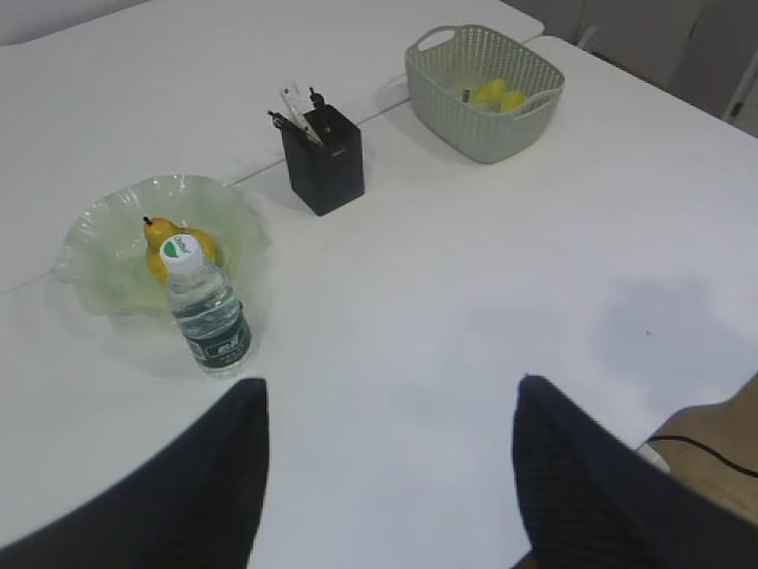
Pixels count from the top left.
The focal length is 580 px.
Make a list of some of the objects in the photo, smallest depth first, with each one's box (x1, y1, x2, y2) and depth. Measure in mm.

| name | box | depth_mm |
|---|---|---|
| clear plastic water bottle | [160, 235, 251, 378] | 511 |
| yellow fruit | [143, 217, 218, 284] | 622 |
| yellow pear | [142, 217, 182, 251] | 622 |
| yellow pear | [182, 228, 217, 264] | 660 |
| pale green bowl | [57, 174, 268, 318] | 688 |
| black pen | [268, 110, 313, 143] | 705 |
| black pen holder | [281, 104, 365, 216] | 709 |
| black pen | [309, 87, 333, 140] | 728 |
| yellow fruit | [501, 90, 526, 113] | 866 |
| yellow fruit | [471, 78, 507, 106] | 880 |
| gray-green plastic basket | [405, 25, 565, 164] | 899 |

